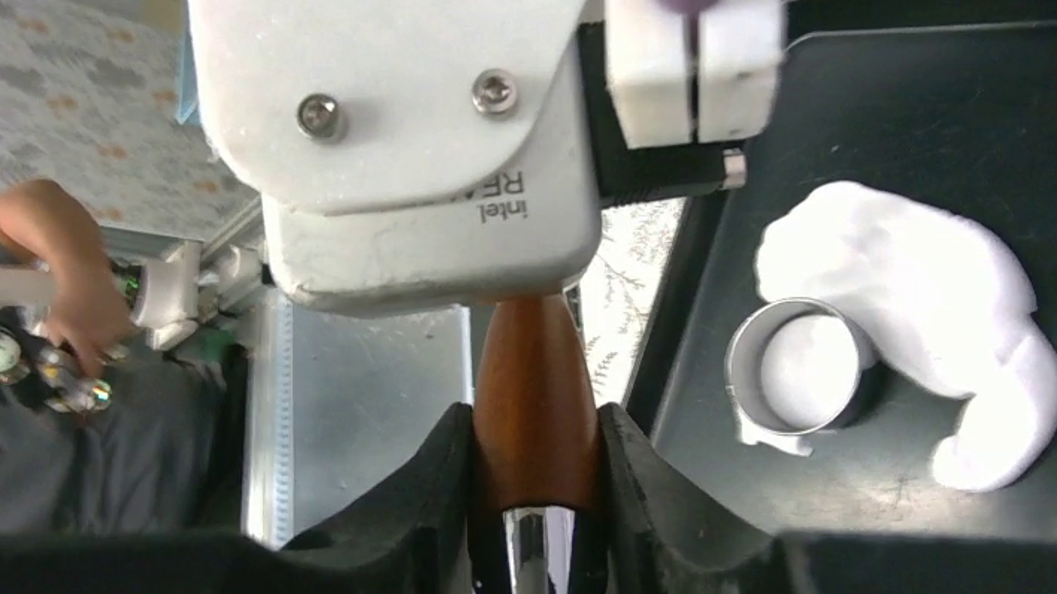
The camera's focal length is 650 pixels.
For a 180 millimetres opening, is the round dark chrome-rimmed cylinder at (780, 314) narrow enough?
Yes
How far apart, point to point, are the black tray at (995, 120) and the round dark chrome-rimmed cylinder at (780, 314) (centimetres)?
13.6
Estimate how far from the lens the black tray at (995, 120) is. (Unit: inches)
12.1
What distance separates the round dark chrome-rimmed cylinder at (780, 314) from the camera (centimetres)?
36.1
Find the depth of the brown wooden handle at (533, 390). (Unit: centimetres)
12.7
